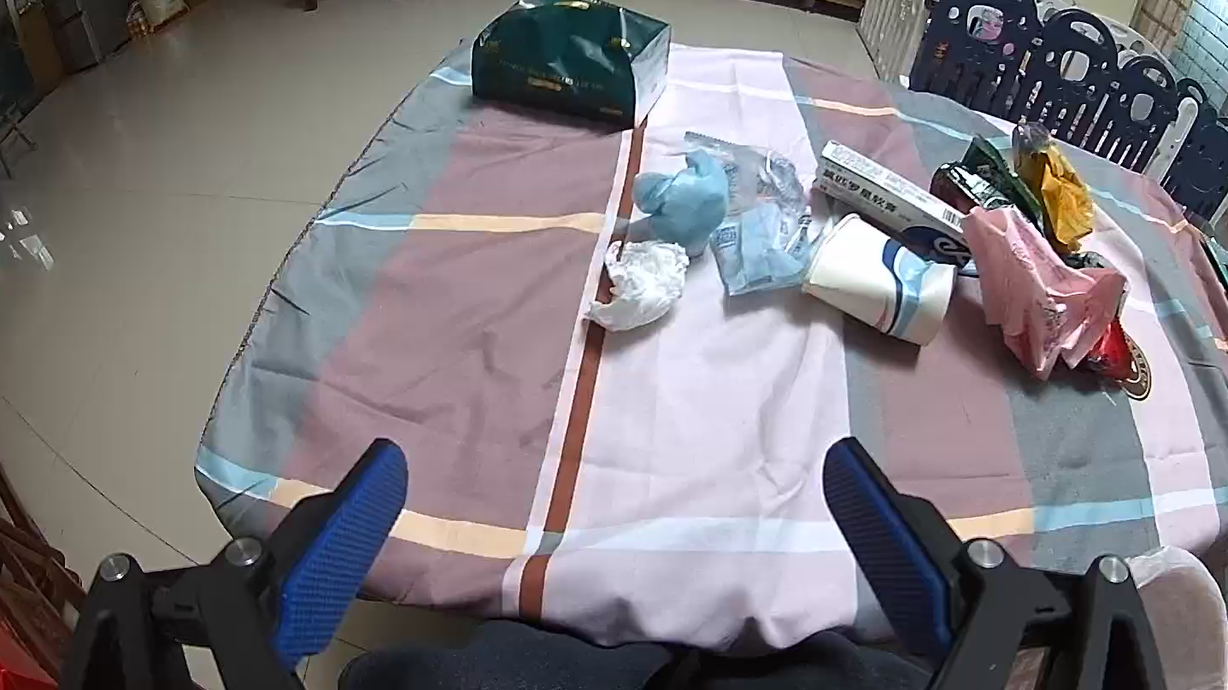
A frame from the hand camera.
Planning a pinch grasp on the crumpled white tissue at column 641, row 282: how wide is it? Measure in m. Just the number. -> 0.039
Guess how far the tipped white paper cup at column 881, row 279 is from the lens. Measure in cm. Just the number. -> 26.9
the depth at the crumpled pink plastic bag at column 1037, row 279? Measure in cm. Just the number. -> 23.9
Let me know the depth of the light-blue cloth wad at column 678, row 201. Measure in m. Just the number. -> 0.289
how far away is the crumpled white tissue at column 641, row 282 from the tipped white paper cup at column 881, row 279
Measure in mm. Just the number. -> 137
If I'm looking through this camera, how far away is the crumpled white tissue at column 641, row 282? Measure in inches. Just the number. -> 10.8
